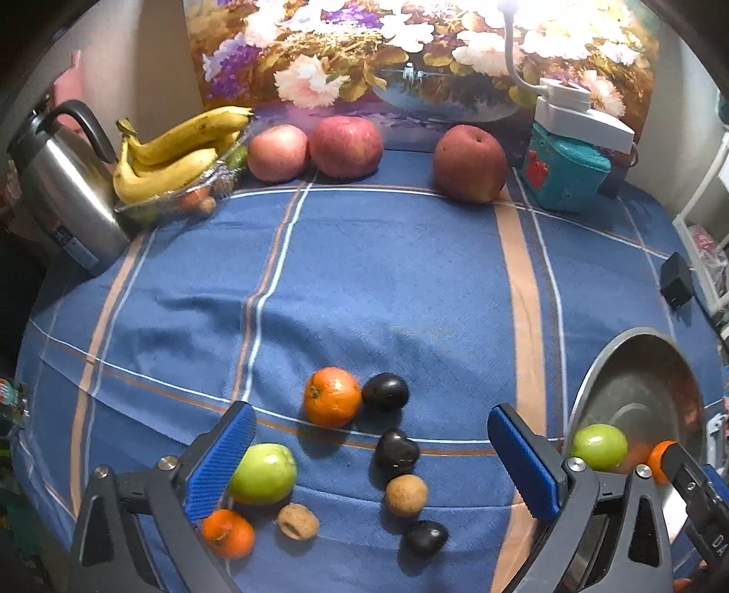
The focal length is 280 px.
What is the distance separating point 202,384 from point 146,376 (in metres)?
0.072

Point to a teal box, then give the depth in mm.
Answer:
(565, 174), 203 mm

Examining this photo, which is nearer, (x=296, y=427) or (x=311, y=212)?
(x=296, y=427)

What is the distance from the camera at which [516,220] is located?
0.241 meters

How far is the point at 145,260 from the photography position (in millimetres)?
254

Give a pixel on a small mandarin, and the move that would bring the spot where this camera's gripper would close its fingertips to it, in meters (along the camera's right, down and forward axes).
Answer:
(227, 534), offset (-0.089, 0.099, -0.010)

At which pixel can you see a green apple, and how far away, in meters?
(263, 472), 0.136 meters

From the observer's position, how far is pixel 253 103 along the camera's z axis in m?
0.250

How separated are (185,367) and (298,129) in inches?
10.73

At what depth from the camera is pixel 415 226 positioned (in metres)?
0.239

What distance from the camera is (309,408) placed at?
6.33 inches

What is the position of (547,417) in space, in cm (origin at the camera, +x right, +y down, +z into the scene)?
(13.0, 7.0, 16.6)

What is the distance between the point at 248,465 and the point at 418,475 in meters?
0.106

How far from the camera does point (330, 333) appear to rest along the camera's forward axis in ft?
0.653

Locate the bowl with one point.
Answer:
(638, 361)

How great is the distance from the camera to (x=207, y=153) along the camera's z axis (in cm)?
22.8

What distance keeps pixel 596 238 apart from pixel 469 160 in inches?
7.16

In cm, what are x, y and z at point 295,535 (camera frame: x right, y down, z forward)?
(-4.5, 13.2, 13.1)

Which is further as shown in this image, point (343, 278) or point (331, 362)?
point (343, 278)

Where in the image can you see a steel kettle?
(64, 183)

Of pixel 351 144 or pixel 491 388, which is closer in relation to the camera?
pixel 491 388

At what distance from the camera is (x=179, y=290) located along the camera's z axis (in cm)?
22.8
